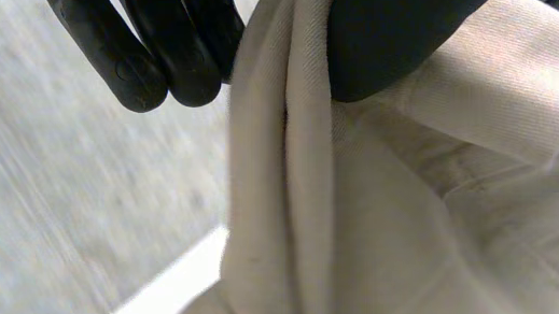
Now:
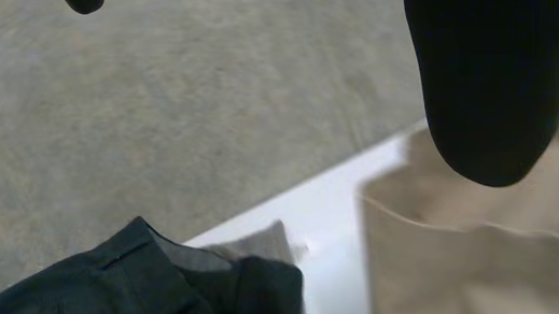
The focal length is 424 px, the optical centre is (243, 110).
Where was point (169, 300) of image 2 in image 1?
out of view
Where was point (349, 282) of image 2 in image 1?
out of view
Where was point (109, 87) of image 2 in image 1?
out of view
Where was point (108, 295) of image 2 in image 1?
out of view
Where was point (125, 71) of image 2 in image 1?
out of view
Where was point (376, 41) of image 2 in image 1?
[106, 206]
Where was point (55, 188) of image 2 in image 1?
out of view
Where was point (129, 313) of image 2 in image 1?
out of view
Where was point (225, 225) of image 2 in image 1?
out of view
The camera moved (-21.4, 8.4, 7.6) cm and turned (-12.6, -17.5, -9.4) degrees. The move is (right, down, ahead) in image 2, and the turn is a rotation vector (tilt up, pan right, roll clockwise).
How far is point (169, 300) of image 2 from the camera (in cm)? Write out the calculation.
In image 1: out of view, so can't triangulate
Depth ≈ 27.9 cm
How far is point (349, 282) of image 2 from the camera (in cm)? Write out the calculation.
In image 1: out of view, so can't triangulate
Depth ≈ 42.7 cm
